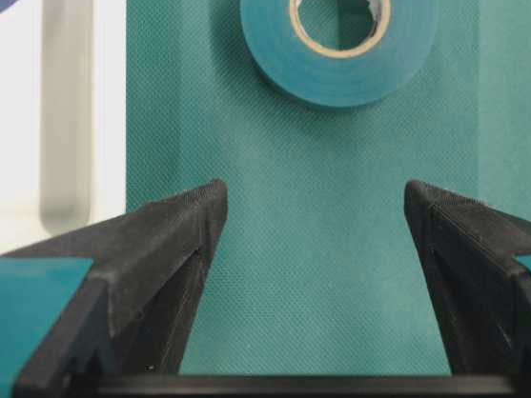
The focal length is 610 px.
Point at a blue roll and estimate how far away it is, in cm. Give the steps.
Position in the image: (327, 78)
Edges: (243, 27), (436, 27)
Size in the image = 436 − 243 = 193 px
Actual size ≈ 7.0 cm
Depth = focal length × actual size / size in the image = 610 × 7.0 / 193 = 22.1 cm
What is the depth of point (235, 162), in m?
0.233
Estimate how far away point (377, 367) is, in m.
0.231
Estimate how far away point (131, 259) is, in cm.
10.1
